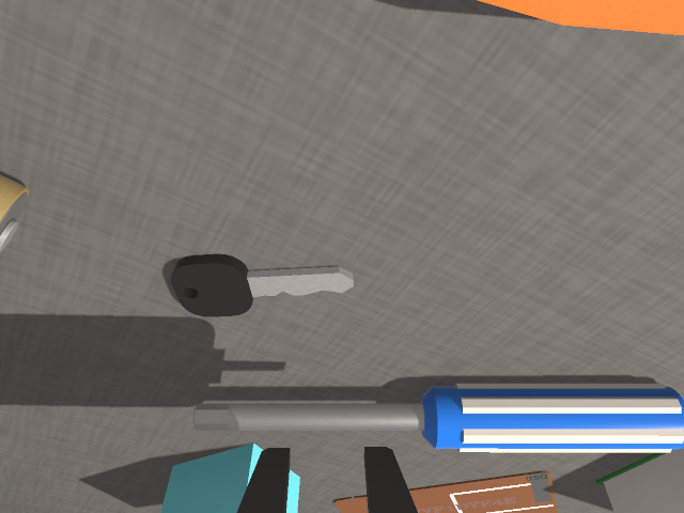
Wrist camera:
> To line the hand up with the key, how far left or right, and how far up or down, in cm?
left: 2.0, then up: 3.4
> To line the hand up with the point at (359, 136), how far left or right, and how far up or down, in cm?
right: 0.7, then up: 7.2
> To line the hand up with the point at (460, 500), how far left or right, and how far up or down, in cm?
right: 5.3, then down: 8.7
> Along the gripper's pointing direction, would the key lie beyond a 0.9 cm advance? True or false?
true
